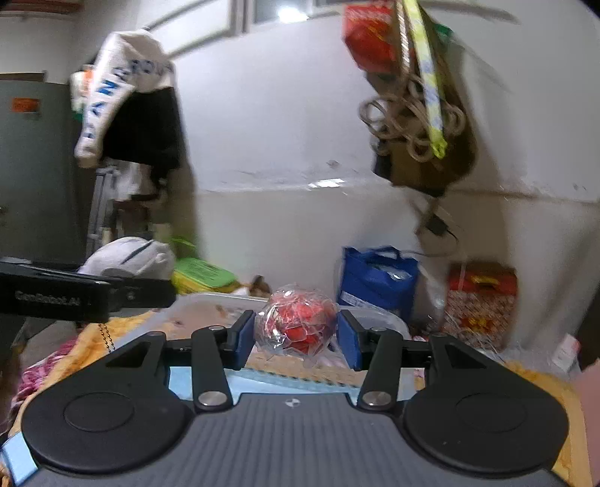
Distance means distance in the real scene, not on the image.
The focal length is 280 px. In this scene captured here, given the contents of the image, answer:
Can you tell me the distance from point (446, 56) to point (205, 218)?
114.7cm

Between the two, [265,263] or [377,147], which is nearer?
[377,147]

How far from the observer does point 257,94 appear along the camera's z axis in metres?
0.943

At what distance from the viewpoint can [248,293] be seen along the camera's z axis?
1.108 meters

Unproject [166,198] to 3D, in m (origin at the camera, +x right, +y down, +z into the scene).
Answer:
(-0.612, -0.243, 1.196)

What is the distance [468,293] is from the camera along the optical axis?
0.790m

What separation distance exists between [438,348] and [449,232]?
2.790ft

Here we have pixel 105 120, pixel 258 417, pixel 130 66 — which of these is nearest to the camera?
pixel 258 417

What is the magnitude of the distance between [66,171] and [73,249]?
2.260 feet

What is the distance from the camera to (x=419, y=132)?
22.06 inches

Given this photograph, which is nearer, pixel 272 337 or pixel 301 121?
pixel 272 337

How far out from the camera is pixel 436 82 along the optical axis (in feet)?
1.559

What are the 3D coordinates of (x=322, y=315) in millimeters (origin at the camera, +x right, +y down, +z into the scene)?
(12, 31, 131)

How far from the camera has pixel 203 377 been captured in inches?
2.53

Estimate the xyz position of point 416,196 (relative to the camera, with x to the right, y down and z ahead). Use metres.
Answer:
(0.387, -0.173, 0.837)

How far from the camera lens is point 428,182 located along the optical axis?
630 millimetres

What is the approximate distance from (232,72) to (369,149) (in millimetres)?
645

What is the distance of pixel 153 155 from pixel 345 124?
74.2 cm

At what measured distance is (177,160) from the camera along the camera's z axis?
1067 mm

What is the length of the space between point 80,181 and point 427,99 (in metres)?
2.484

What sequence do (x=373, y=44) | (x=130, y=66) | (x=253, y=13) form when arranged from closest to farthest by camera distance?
1. (x=373, y=44)
2. (x=130, y=66)
3. (x=253, y=13)

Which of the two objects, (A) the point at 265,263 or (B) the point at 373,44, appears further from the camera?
(A) the point at 265,263

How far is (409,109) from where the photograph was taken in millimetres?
574
